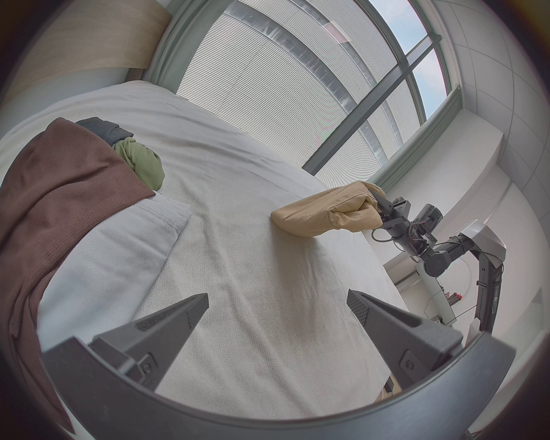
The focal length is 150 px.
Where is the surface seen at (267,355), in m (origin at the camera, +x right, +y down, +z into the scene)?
(-0.011, 0.196, 0.169)

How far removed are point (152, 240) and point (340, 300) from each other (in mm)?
440

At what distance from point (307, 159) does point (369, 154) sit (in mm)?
745

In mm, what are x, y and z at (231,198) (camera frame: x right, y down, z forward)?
(-107, -52, 352)

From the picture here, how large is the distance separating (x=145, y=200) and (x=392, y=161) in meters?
2.144

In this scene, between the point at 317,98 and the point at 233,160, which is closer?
the point at 233,160

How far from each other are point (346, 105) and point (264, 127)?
824 millimetres

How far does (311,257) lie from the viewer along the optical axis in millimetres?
410

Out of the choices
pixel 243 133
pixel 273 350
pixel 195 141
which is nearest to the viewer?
pixel 273 350

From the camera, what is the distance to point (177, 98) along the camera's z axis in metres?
0.634

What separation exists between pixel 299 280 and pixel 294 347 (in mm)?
147

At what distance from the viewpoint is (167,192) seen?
0.799 feet

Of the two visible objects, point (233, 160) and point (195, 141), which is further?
point (233, 160)

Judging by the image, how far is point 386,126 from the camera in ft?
3.951

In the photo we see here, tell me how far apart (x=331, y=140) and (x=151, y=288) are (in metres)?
1.626

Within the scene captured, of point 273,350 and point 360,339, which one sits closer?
point 273,350

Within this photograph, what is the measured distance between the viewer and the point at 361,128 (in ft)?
3.913

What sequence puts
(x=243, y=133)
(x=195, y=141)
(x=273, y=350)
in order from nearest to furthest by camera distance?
1. (x=273, y=350)
2. (x=195, y=141)
3. (x=243, y=133)

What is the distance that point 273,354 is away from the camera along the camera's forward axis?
17.3 cm

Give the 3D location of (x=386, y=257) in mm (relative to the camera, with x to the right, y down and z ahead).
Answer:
(1445, 481, 1620)

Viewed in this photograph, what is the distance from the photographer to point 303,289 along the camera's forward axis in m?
0.310

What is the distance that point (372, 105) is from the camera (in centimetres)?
100.7

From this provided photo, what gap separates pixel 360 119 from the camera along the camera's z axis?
3.622ft
